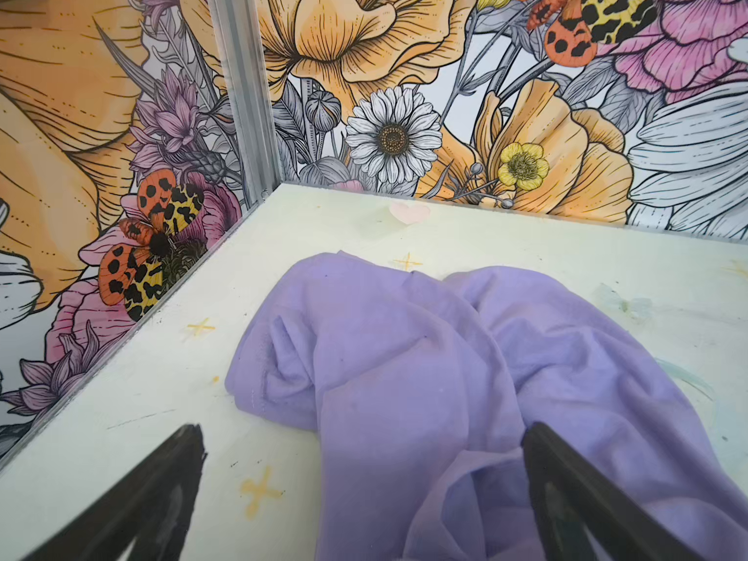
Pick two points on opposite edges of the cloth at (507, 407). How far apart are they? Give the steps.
Physical size ≈ 27.1 cm
Opposite edges: (237, 407), (691, 407)
Size in the image = 691 - 237 = 454 px
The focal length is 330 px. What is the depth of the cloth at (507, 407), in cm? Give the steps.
Distance = focal length × physical size / size in the image = 330 × 27.1 / 454 = 19.7 cm
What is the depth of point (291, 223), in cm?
39.3
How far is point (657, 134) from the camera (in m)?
0.36
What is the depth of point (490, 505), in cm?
15.3
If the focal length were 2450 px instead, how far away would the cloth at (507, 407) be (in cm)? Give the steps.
Distance = focal length × physical size / size in the image = 2450 × 27.1 / 454 = 146.2 cm
